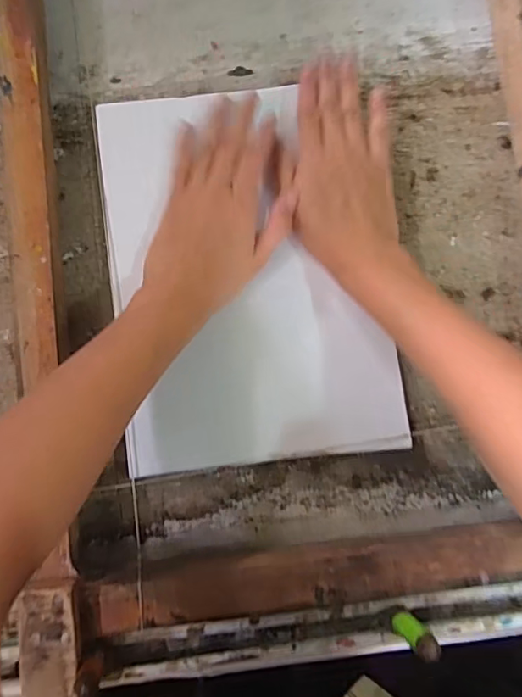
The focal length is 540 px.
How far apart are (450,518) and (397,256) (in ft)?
0.633

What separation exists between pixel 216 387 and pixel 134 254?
0.112 meters

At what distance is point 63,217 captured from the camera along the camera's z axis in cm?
38.7

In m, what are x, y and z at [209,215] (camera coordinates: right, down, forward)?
(-0.036, -0.090, 0.360)

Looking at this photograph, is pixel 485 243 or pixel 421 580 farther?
pixel 485 243

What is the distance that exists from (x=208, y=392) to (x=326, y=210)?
0.150 metres

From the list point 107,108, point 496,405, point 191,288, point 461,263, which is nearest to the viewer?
point 496,405

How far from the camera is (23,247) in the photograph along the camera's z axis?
0.335 metres

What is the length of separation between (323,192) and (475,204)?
0.441 feet

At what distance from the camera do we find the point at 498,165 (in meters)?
0.444

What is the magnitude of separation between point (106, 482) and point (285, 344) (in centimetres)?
16.2

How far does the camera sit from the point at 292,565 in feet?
1.128

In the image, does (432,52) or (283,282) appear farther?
(432,52)

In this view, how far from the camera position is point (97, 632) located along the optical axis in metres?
0.323

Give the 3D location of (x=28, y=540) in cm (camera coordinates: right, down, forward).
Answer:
(-9.4, 7.7, 21.3)

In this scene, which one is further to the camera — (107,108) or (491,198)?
(491,198)

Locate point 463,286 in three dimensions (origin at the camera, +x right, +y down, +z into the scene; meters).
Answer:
(0.151, -0.049, 0.432)

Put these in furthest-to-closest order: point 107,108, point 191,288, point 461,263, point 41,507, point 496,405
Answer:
point 461,263, point 107,108, point 191,288, point 496,405, point 41,507

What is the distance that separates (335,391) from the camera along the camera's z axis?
0.395 metres

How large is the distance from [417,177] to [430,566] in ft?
0.917

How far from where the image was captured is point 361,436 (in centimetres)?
39.2

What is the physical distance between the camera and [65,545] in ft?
1.064

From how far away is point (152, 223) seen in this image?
38.6 centimetres
